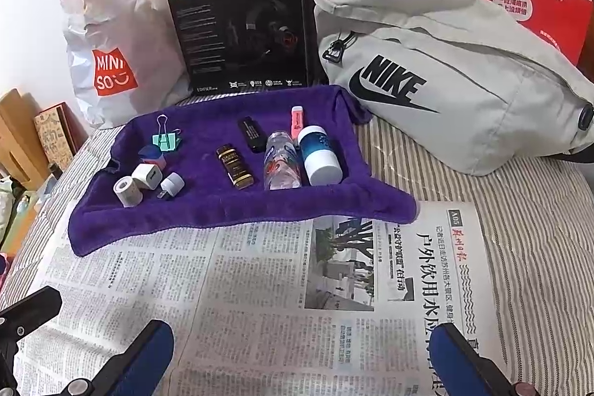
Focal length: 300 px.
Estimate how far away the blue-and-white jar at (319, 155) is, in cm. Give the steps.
Real size ≈ 3.3 cm
Opposite edges: (303, 161), (333, 151)
Size in pixels = √((333 - 303)² + (161 - 151)²) = 32 px
Depth = focal length × real size / size in pixels = 300 × 3.3 / 32 = 30.9 cm
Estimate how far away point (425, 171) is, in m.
0.341
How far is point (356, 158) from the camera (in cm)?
30.8
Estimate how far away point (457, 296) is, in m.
0.245
